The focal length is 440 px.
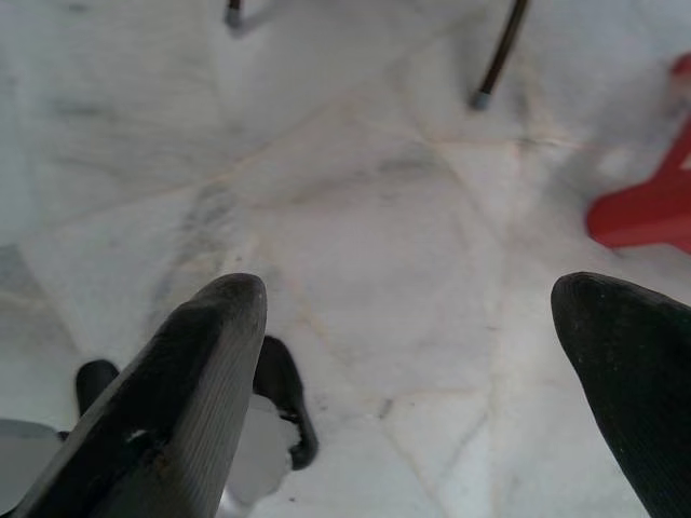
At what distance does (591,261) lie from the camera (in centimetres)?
68.5

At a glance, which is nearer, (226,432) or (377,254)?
(226,432)

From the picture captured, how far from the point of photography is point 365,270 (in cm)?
67.6

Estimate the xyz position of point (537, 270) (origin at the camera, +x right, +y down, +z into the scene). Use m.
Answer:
(0.305, 0.028, 0.682)

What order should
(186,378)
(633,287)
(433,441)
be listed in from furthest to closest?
(433,441) → (633,287) → (186,378)

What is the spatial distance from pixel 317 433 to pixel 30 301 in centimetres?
48.1

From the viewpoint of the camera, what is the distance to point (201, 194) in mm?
679

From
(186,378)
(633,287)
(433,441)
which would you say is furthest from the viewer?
(433,441)

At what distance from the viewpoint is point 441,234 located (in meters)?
0.680

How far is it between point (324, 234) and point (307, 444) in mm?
309

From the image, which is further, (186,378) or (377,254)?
(377,254)

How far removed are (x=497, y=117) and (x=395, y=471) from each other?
22.14 inches

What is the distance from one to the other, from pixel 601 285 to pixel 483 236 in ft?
2.032

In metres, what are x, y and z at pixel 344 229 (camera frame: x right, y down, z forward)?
(0.005, -0.036, 0.678)

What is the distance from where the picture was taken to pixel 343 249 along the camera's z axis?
0.677 meters

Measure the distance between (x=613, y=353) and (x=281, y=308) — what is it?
601mm

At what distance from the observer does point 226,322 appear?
7.5 cm

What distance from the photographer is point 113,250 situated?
0.672 metres

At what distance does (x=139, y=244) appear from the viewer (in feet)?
2.207

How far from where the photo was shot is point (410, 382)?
65.7 centimetres

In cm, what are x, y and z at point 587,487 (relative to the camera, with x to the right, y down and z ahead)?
(36.8, 35.0, 64.9)

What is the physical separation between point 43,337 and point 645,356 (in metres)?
0.792
